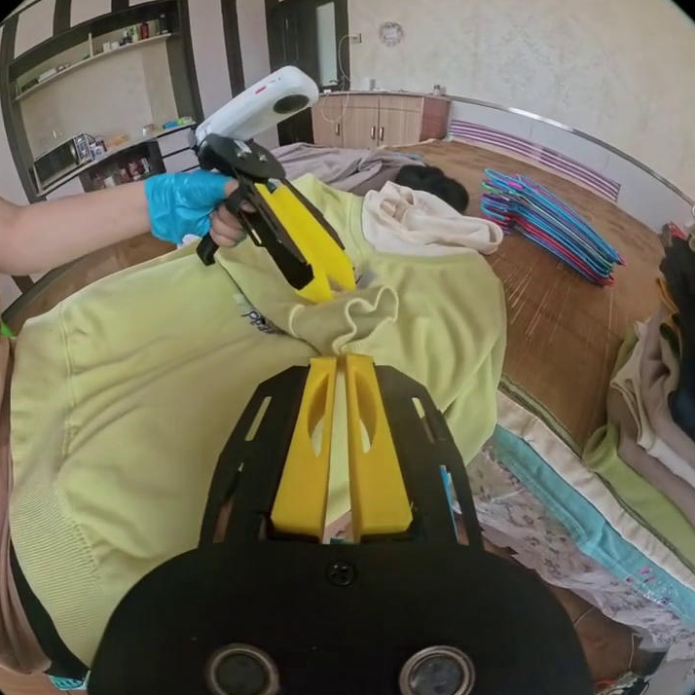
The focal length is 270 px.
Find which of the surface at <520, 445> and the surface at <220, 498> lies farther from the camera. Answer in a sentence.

Comparing the surface at <220, 498> and the surface at <520, 445>, the more distant object is the surface at <520, 445>.

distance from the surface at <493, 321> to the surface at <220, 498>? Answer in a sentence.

The Euclidean distance from the surface at <493, 321> to the surface at <220, 498> measures 38.4 centimeters.

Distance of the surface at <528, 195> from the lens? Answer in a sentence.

The surface at <528, 195> appears at a camera distance of 53.9 centimeters.

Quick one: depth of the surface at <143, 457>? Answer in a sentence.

By my estimate, the surface at <143, 457> is 15.7 centimeters from the camera.

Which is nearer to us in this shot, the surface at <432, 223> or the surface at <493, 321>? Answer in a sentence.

Between the surface at <432, 223> and the surface at <493, 321>, the one that comes first in depth is the surface at <493, 321>.

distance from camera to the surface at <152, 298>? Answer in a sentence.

The distance between the camera and the surface at <152, 298> comes out to 33.4 centimeters.

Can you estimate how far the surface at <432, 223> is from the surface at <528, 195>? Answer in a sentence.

The 3D distance between the surface at <528, 195> and the surface at <432, 223> comes to 29.6 centimeters.

